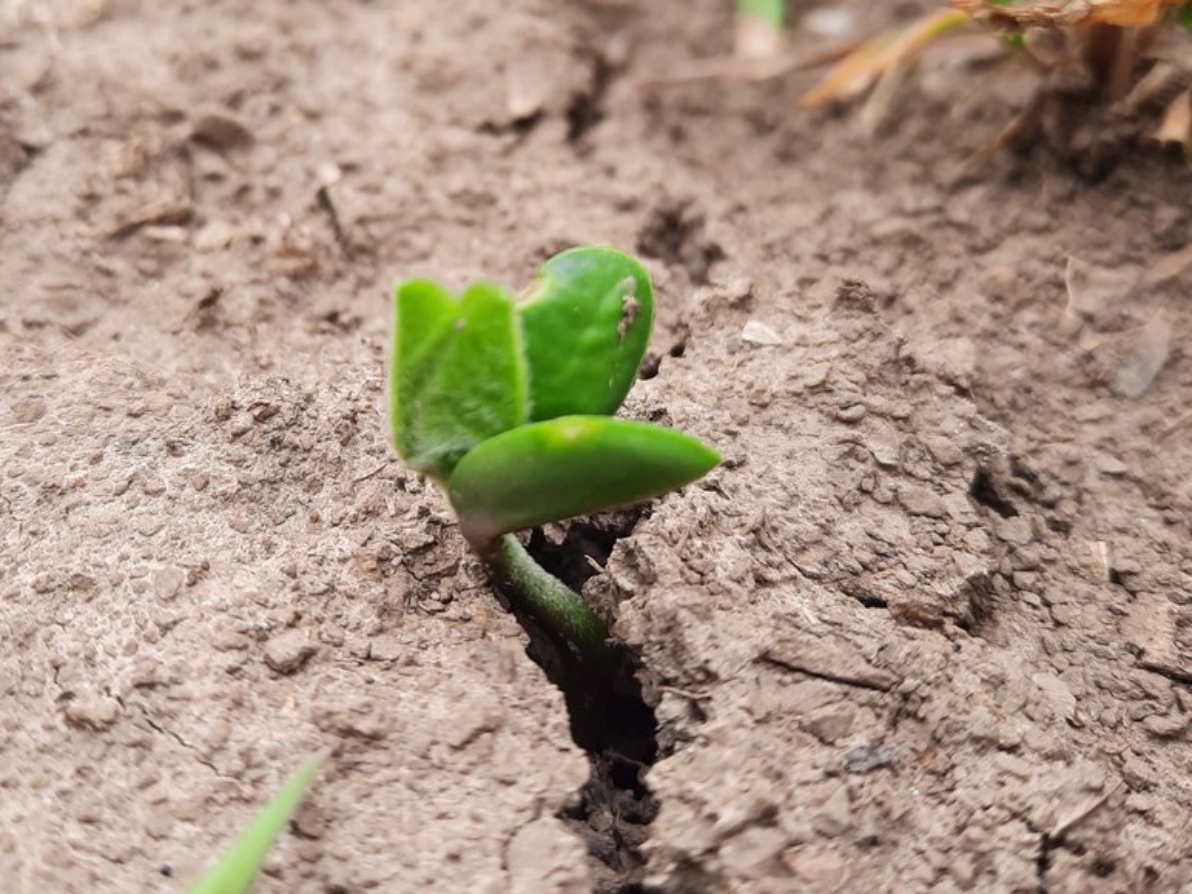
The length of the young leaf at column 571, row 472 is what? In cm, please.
2.0 centimeters
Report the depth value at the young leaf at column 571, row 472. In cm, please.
15.4 centimeters
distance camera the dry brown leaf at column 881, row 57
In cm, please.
22.4 centimeters
